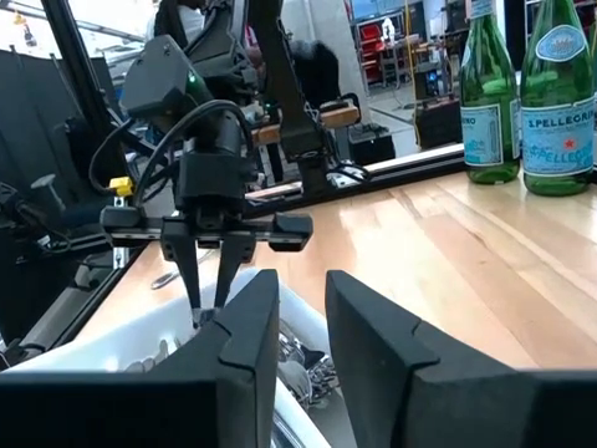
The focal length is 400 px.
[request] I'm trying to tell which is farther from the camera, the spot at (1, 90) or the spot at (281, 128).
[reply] My answer is the spot at (1, 90).
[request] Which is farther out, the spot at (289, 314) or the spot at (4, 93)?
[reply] The spot at (4, 93), I'd say.
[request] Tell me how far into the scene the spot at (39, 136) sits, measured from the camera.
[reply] Approximately 284.4 centimeters.
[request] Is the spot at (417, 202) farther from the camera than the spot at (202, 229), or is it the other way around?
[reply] I'd go with the spot at (417, 202).
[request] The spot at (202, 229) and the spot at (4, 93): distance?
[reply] About 297.2 centimeters.
